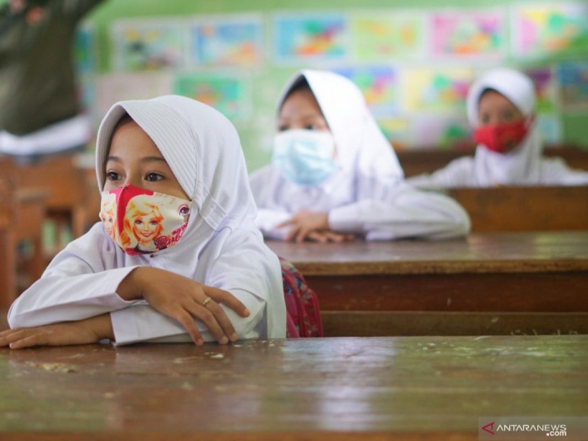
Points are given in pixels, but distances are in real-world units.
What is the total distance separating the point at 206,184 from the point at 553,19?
233 inches

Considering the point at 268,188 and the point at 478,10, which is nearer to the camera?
the point at 268,188

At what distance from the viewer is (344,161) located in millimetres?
2923

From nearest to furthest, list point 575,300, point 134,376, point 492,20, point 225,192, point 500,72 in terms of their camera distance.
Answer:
point 134,376
point 225,192
point 575,300
point 500,72
point 492,20

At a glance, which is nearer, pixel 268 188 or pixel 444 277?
pixel 444 277

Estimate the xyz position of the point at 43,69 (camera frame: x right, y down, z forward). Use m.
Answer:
(-2.13, -1.28, 6.99)

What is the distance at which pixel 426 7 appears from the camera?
6.92 meters

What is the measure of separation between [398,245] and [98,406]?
1.66 meters

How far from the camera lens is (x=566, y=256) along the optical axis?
2.05 meters

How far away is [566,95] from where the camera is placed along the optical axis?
6824 mm

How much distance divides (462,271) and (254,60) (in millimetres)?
5319

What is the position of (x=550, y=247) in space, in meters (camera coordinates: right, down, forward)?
(0.71, 0.08, 2.31)

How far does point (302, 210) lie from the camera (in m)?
2.84

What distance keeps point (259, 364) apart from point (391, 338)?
0.26 m

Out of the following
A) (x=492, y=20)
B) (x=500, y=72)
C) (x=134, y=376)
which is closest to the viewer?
(x=134, y=376)

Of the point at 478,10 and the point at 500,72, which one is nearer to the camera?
the point at 500,72

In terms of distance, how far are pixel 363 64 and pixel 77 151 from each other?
8.41ft

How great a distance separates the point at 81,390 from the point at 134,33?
21.4 ft

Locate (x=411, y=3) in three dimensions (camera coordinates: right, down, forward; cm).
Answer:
(99, -182, 694)

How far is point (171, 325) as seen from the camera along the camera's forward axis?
1.37m

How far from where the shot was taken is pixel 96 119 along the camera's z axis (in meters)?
7.32

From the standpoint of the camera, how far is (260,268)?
1.54m

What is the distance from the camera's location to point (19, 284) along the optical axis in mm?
5973
